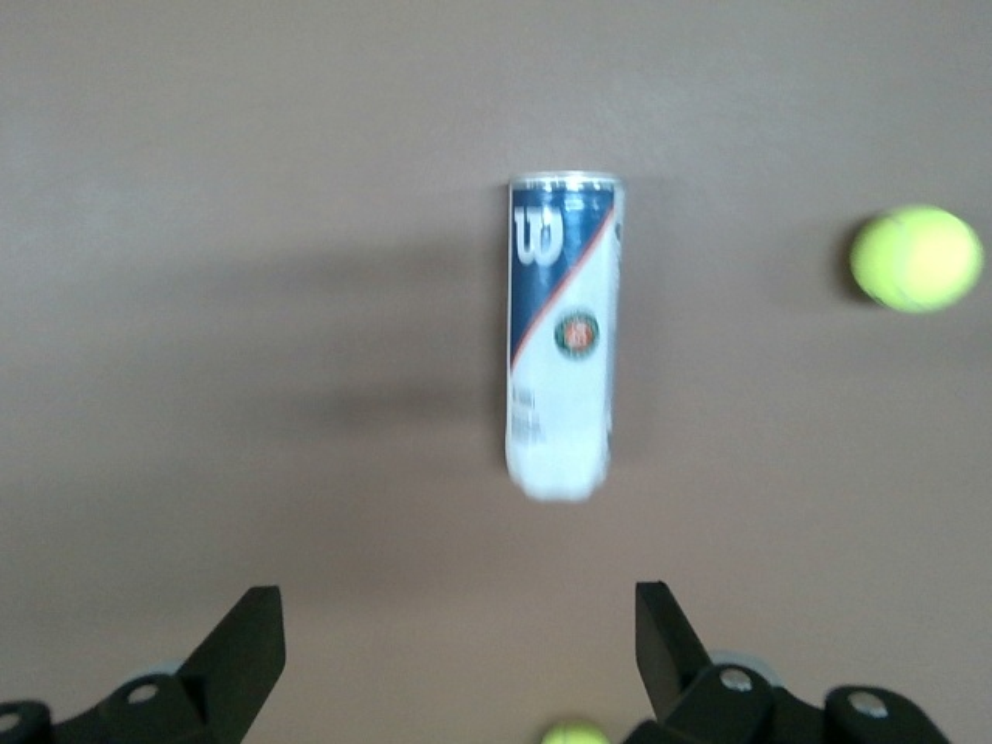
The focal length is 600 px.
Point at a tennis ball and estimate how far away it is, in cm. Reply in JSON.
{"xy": [915, 256], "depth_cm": 36.7}
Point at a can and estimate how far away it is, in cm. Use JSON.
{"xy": [566, 213], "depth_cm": 35.3}
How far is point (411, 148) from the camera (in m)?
0.408
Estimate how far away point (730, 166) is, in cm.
40.5
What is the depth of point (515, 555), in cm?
49.4
